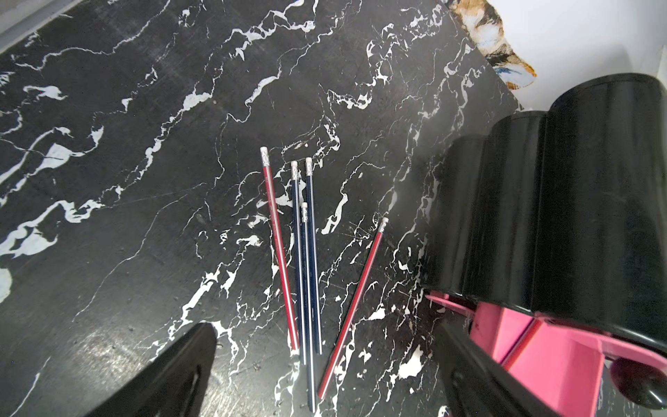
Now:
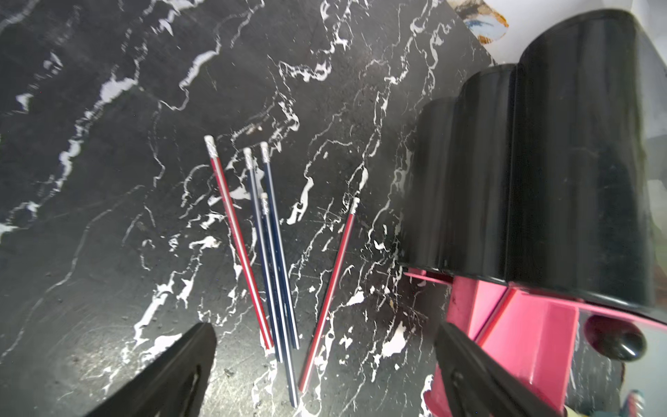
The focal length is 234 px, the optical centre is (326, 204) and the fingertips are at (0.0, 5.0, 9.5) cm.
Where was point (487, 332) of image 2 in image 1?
[508, 364]
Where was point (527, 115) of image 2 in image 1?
[556, 159]
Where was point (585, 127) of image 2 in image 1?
[612, 174]
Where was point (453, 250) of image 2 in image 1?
[478, 276]
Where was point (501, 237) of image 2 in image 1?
[528, 269]
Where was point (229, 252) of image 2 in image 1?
[269, 252]
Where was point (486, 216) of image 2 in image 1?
[513, 247]
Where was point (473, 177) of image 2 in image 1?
[501, 210]
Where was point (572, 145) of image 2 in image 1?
[600, 190]
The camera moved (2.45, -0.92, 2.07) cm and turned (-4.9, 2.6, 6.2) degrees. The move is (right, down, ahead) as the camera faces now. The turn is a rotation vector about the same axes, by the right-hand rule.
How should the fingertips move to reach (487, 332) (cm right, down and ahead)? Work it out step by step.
Same point in image 1: (508, 364)
Lens distortion: small, but non-square pixels can throw off triangulation
Depth: about 23.3 cm
Right of the camera: about 16.1 cm
Down from the camera: about 12.0 cm
From the fingertips = (right, down, depth) - fingertips = (16.1, 12.0, 23.3) - (0.0, 5.0, 9.5) = (16.1, 7.0, 13.8) cm
Between the fingers? no
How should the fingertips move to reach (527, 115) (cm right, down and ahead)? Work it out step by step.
Same point in image 1: (556, 159)
Lens distortion: small
Without the rotation = (556, 159) rotated by (4.9, -2.6, -6.2) degrees = (534, 116)
Disparity in x = 534 - 527 = 7 px, too small to triangulate
Depth: about 17.3 cm
Right of the camera: about 14.9 cm
Down from the camera: about -6.1 cm
From the fingertips = (right, down, depth) - fingertips = (14.9, -6.1, 17.3) - (0.0, 5.0, 9.5) = (14.9, -11.1, 7.8) cm
Between the fingers? no
